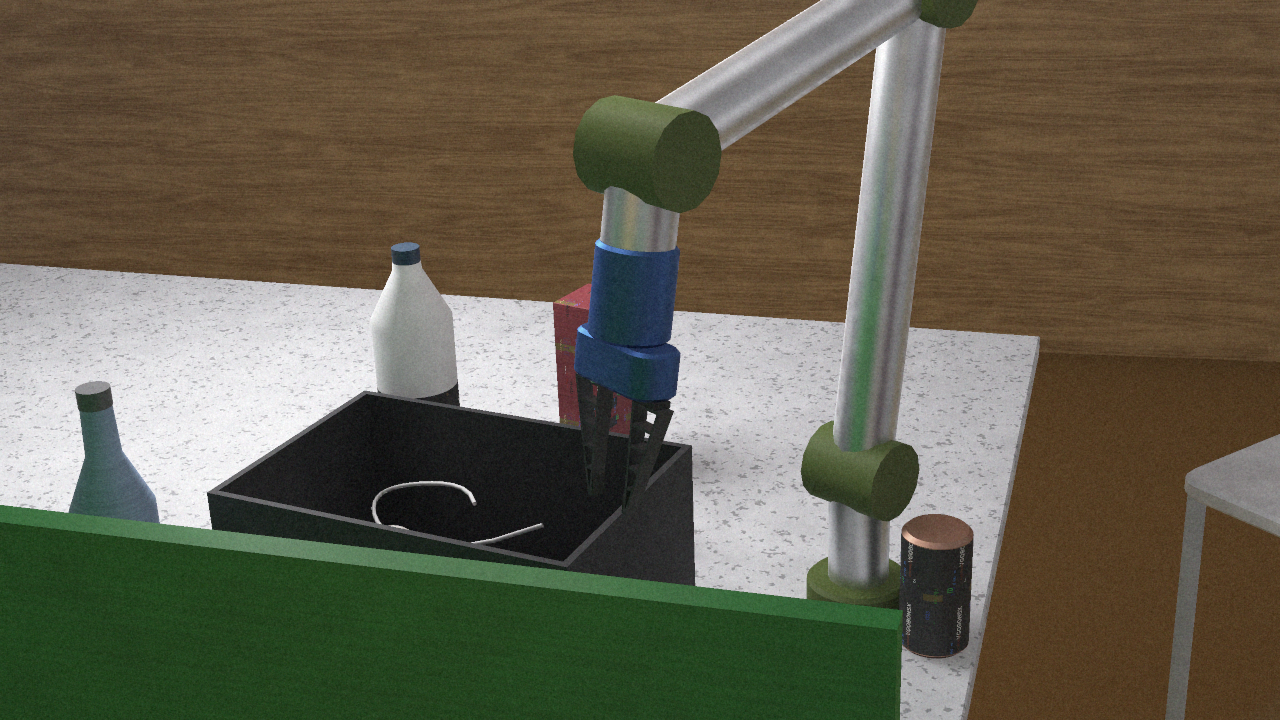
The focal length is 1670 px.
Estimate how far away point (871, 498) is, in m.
1.554
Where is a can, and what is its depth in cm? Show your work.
Location: (936, 585)
Endpoints: (933, 657), (938, 514)
Size in the image = √((938 − 933)² + (657 − 514)²) = 143 px
Actual size ≈ 13.3 cm
Distance from the camera = focal length × actual size ÷ size in the image = 1670 × 13.3 ÷ 143 = 155.3 cm
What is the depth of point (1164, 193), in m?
3.942
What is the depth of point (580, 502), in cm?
169.5
